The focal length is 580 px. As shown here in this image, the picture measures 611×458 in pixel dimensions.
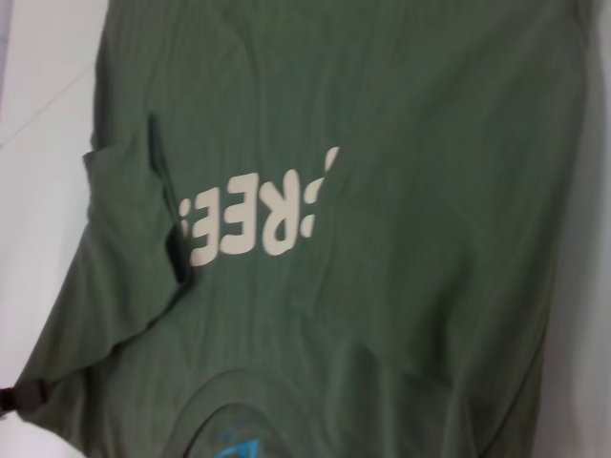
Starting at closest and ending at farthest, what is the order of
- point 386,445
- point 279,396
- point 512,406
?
point 512,406, point 386,445, point 279,396

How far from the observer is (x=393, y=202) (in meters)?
0.278

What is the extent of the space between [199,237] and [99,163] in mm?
173

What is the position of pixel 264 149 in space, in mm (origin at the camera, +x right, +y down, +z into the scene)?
(-30, -53, 373)

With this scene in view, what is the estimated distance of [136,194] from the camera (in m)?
0.485

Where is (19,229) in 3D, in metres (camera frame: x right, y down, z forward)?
(-0.366, -0.002, 0.733)

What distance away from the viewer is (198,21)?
0.465 m

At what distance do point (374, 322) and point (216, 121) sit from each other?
0.706 feet

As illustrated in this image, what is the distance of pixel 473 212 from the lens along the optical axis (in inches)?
9.65

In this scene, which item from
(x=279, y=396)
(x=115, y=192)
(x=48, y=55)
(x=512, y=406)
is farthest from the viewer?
(x=48, y=55)

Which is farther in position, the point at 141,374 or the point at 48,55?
the point at 48,55

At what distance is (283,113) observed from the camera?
0.364 metres

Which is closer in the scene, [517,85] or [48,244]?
[517,85]

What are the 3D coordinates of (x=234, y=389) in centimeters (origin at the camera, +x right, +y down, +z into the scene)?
(-4.7, 9.7, 35.6)

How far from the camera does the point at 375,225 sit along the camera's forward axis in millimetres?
285

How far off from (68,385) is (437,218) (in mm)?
383

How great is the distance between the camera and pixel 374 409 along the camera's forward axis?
0.272m

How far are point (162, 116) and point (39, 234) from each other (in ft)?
0.939

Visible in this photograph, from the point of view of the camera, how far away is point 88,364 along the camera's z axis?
0.489 m

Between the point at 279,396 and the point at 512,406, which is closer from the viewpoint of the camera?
the point at 512,406

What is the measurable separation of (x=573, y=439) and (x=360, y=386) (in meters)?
0.101

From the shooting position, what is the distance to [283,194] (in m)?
0.353

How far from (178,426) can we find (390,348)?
0.645ft
